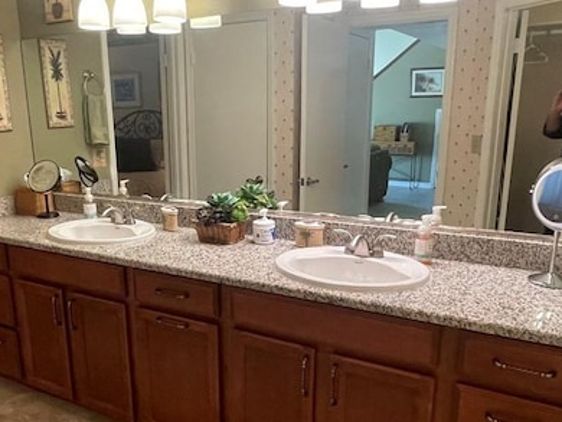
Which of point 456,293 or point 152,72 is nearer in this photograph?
point 456,293

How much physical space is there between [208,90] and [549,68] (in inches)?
53.1

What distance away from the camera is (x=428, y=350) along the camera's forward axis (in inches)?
60.6

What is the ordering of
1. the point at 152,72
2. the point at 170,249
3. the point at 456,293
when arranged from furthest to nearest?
the point at 152,72
the point at 170,249
the point at 456,293

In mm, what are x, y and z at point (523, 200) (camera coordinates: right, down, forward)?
(829, -29, 1942)

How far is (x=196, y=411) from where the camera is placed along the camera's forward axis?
1.97 meters

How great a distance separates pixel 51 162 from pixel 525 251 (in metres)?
2.30

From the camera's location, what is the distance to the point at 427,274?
69.1 inches

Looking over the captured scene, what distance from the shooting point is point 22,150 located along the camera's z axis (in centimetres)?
284

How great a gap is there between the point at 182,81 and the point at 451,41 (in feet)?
3.85

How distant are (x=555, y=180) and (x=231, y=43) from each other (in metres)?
1.38

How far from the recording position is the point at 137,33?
254 cm

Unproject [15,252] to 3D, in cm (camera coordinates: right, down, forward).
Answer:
(-122, 19, 231)

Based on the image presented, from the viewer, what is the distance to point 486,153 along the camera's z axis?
198 centimetres

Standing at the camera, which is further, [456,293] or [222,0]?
[222,0]

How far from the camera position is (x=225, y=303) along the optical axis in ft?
5.95

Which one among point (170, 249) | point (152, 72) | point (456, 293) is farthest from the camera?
point (152, 72)

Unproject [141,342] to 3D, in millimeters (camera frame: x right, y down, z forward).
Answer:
(-553, 520, 2027)

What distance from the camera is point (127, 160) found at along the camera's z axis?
270 cm

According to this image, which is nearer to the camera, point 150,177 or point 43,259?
point 43,259

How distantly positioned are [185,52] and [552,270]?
1734 mm

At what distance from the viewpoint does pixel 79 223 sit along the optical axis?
249cm

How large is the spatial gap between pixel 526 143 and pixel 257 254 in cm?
101
